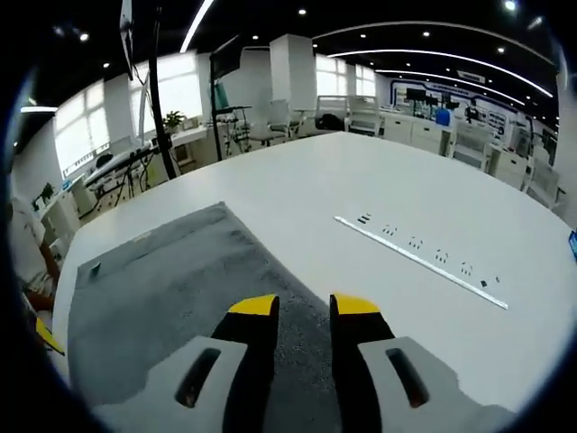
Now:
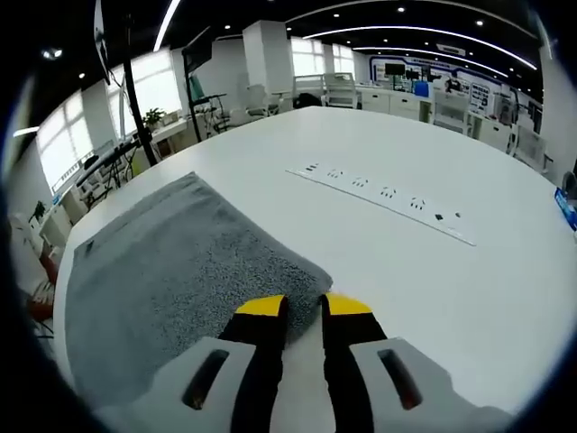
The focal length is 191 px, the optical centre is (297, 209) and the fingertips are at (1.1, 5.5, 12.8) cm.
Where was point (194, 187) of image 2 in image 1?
[223, 224]
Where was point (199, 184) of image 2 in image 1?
[229, 221]
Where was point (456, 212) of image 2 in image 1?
[495, 276]
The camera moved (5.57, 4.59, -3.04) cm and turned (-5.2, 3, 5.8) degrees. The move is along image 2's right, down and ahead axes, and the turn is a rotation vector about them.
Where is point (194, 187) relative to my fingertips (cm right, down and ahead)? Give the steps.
Match in image 1: (223, 224)
Lens distortion: too large to triangulate
Depth by eye ≈ 28.1 cm
Right of the camera ≈ -17.0 cm
Down from the camera ≈ -3.7 cm
From the fingertips = (right, down, depth) - fingertips = (-17.0, -3.7, 28.1) - (1.1, 5.5, 12.8) = (-18.1, -9.2, 15.3) cm
Between the fingers? no
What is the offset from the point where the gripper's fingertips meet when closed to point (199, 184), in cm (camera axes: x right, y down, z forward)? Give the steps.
Match in image 1: (229, 221)
Lens distortion: too large to triangulate
Depth by eye ≈ 28.5 cm
Right of the camera ≈ -16.2 cm
Down from the camera ≈ -4.2 cm
From the fingertips = (right, down, depth) - fingertips = (-16.2, -4.2, 28.5) - (1.1, 5.5, 12.8) = (-17.3, -9.7, 15.7) cm
Between the fingers? no
